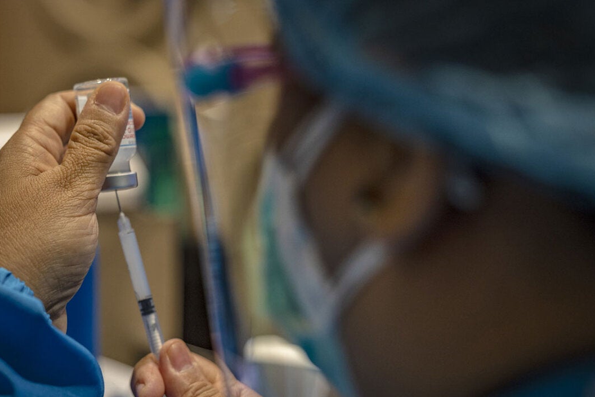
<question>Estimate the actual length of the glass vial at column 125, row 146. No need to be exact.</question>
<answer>5 centimetres</answer>
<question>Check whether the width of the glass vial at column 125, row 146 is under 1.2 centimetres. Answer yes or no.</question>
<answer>no</answer>
